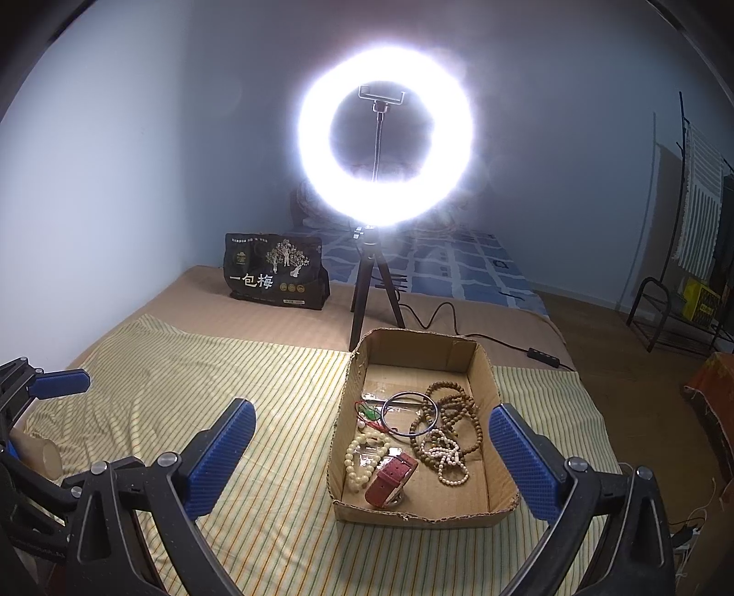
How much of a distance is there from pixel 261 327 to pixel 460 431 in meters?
0.393

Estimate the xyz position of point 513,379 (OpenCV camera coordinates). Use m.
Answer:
(0.234, 0.099, 0.411)

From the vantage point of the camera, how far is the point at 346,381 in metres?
0.314

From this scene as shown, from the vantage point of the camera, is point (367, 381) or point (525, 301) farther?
point (525, 301)

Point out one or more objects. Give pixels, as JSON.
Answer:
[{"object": "paler strand", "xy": [447, 456]}, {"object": "glowing ring light", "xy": [386, 138]}]

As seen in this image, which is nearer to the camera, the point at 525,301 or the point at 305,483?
the point at 305,483

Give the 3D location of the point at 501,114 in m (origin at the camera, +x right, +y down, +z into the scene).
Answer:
(0.768, -1.188, 1.185)

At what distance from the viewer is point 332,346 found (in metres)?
0.475

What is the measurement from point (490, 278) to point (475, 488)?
735mm

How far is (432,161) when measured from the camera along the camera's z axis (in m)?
0.325

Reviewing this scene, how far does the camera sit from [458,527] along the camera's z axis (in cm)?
20.4

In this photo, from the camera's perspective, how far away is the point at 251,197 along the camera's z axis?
3.007 ft

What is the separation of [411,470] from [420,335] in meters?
0.215

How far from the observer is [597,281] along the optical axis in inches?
58.43

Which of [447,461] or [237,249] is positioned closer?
[447,461]

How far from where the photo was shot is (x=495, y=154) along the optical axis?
4.327ft

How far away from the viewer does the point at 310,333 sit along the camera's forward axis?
1.651 feet

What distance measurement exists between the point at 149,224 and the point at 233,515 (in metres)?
0.675
